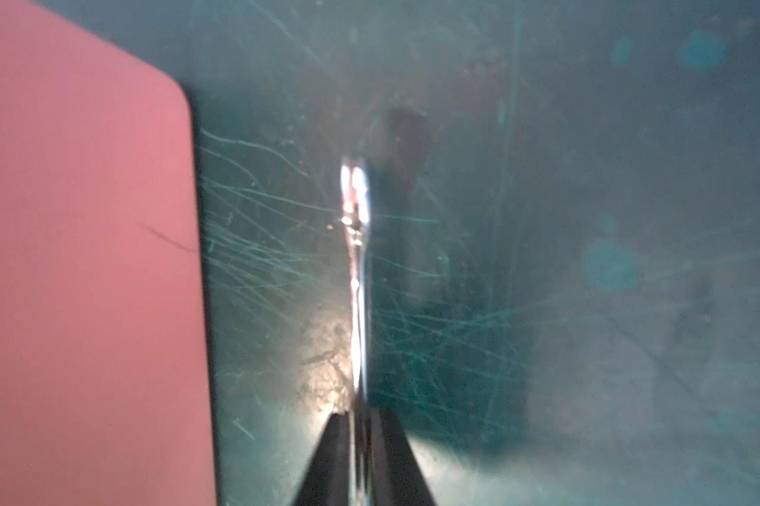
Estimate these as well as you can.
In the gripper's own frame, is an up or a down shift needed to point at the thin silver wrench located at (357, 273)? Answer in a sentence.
Move the gripper up.
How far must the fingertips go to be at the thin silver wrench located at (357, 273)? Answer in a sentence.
It's 4.5 centimetres.
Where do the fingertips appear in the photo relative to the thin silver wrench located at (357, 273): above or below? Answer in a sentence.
The fingertips appear below the thin silver wrench located at (357, 273) in the photo.
